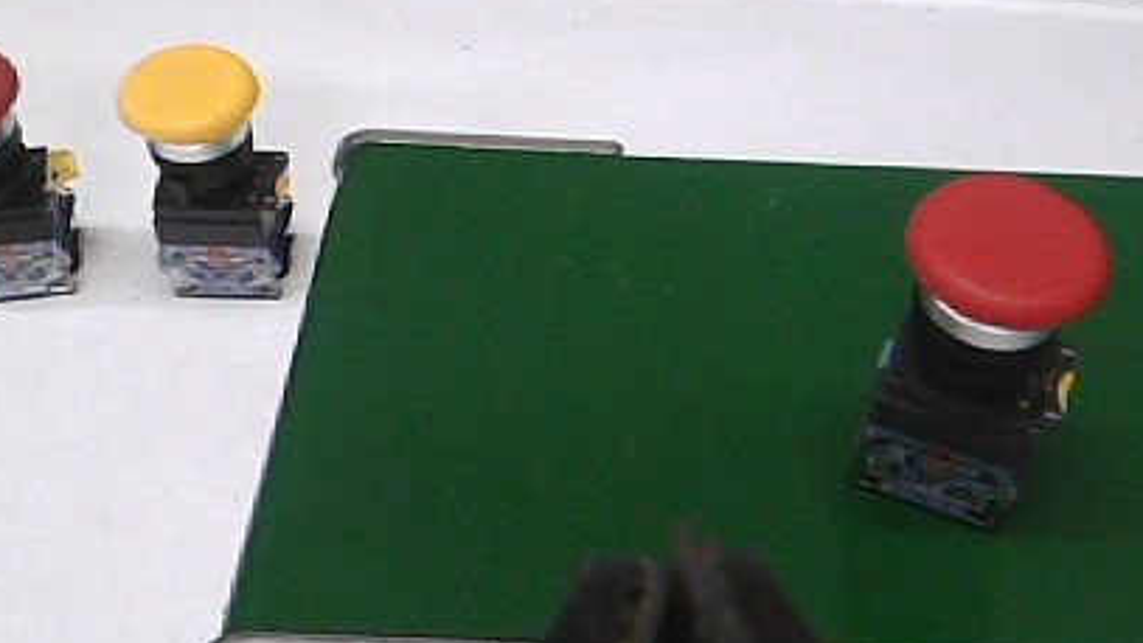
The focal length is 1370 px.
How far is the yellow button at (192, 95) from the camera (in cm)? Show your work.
Physical size ≈ 3.7 cm
Opposite edges: (119, 95), (259, 95)
Size in pixels = 259 - 119 = 140 px
Distance from the camera = focal length * physical size / size in pixels = 1370 * 3.7 / 140 = 36.2 cm
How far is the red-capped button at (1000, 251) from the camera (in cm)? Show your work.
Physical size ≈ 3.8 cm
Opposite edges: (908, 251), (1107, 251)
Size in pixels = 1107 - 908 = 199 px
Distance from the camera = focal length * physical size / size in pixels = 1370 * 3.8 / 199 = 26.2 cm
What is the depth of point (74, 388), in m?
0.409
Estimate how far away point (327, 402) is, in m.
0.328
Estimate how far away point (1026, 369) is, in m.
0.280
